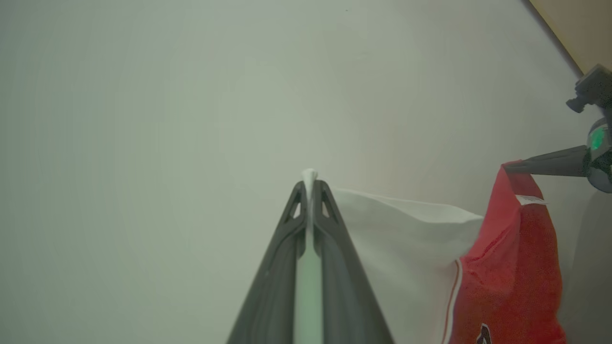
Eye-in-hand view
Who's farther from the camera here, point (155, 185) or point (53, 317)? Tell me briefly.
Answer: Of point (155, 185) and point (53, 317), the one sitting further away is point (155, 185).
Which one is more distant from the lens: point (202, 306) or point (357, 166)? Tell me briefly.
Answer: Between point (202, 306) and point (357, 166), the more distant from the lens is point (357, 166).
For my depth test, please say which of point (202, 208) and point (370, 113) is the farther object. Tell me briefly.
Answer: Depth comparison of point (202, 208) and point (370, 113): the farther is point (370, 113).
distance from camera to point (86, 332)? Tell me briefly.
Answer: The distance from the camera to point (86, 332) is 9.2 inches.
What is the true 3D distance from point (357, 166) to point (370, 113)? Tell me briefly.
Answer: A string stretched from point (357, 166) to point (370, 113) would measure 4.9 inches.
